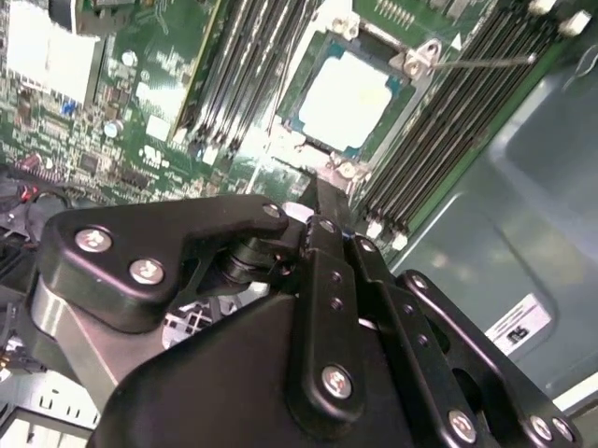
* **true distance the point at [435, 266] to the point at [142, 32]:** 221 millimeters
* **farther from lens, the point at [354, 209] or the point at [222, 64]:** the point at [354, 209]
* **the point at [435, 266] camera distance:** 230 millimeters
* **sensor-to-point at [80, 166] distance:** 250 millimeters
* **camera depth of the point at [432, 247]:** 243 millimeters
